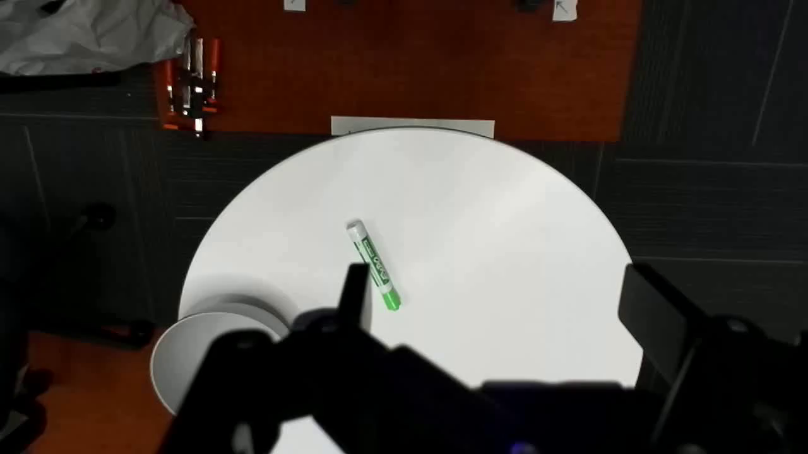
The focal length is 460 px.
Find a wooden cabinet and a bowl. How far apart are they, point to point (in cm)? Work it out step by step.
Wooden cabinet: pixel (404, 64), depth: about 118.6 cm
Bowl: pixel (183, 354), depth: about 57.9 cm
Difference in the image plane: about 64.1 cm
Depth difference = 118.6 - 57.9 = 60.7 cm
Straight-line distance = sqrt(difference in the image plane^2 + depth difference^2) = sqrt(64.1^2 + 60.7^2) = 88.3 cm
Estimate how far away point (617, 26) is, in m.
1.164
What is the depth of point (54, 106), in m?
1.229
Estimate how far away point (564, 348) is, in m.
0.610
